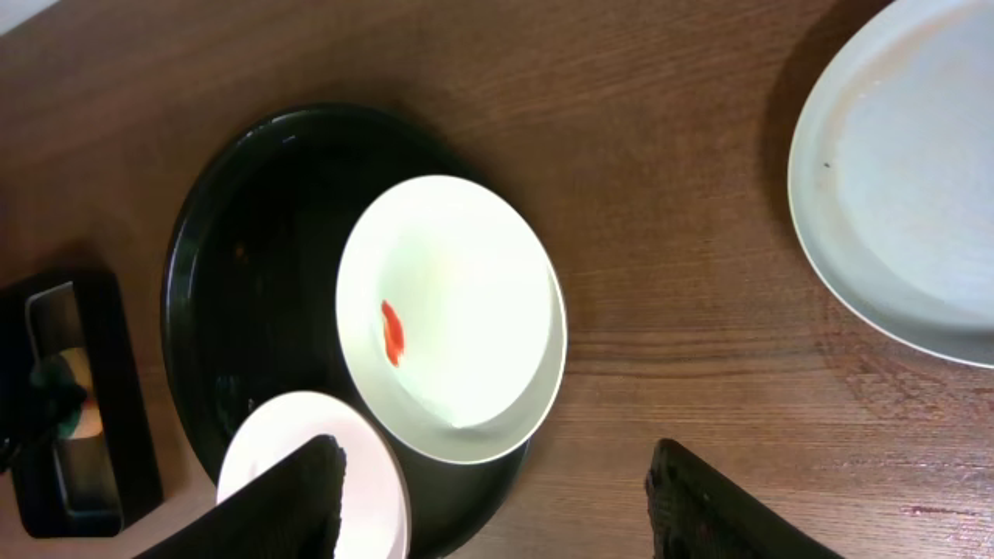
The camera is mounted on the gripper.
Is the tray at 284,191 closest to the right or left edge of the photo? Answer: left
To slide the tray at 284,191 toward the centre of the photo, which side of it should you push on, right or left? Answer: left
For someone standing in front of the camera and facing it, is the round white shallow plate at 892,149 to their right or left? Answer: left
